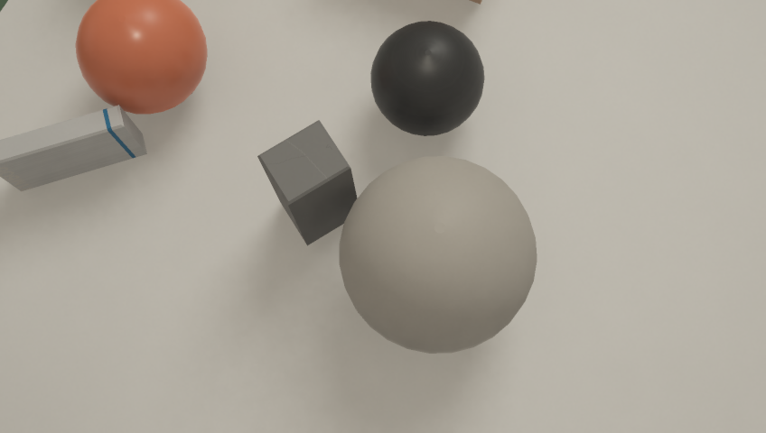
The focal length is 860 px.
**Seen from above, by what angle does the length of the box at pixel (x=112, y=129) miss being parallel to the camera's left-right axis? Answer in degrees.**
17

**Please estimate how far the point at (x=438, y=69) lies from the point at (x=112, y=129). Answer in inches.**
4.8

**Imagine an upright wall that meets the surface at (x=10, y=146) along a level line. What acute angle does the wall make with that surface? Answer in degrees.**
90

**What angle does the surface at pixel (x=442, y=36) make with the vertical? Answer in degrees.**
64

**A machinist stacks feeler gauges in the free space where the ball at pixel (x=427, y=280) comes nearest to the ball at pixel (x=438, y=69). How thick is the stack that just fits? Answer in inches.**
0.7

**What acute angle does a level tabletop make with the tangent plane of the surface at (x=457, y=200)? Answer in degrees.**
22

